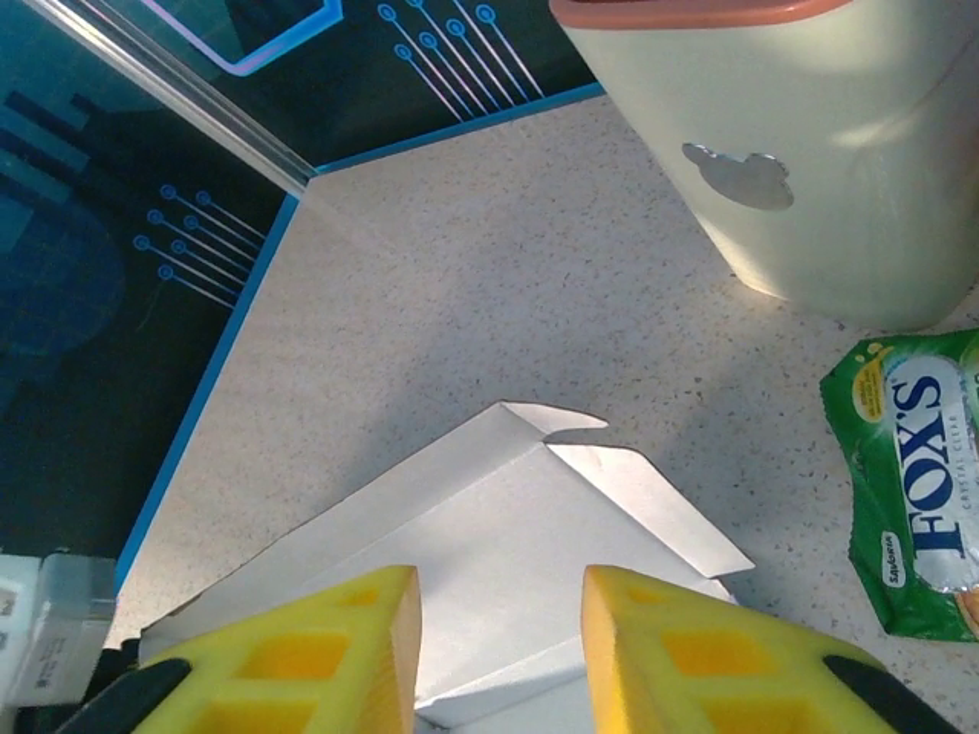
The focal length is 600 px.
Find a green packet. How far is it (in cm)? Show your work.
Position in the image: (903, 396)
Edges: (899, 337), (899, 633)
Span in pixels = 633 - 337 = 296 px
True span ≈ 12.9 cm
Distance from the camera = focal length * true span / span in pixels = 600 * 12.9 / 296 = 26.1 cm
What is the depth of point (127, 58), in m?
0.682
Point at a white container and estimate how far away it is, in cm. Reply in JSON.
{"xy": [811, 126], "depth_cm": 19.1}
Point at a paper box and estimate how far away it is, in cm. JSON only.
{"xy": [500, 513], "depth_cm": 22.0}
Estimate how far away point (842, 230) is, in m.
0.238
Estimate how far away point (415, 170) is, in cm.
65.0
